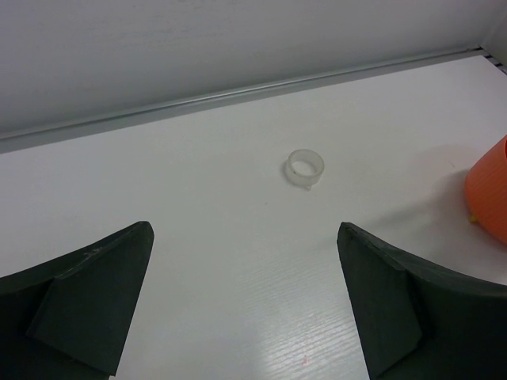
What is the Euclidean distance from the gripper fingertips to the orange tub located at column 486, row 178 in cm? about 36.4 cm
